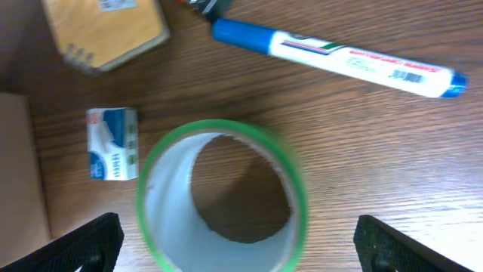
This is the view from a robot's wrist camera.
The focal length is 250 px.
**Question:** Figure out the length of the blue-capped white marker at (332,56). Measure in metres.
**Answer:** It's about 0.140m long.

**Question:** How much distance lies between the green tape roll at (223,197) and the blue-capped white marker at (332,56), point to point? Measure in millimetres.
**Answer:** Somewhere around 113mm.

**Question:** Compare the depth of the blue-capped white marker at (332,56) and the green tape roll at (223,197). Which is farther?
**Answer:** The green tape roll is the more distant one.

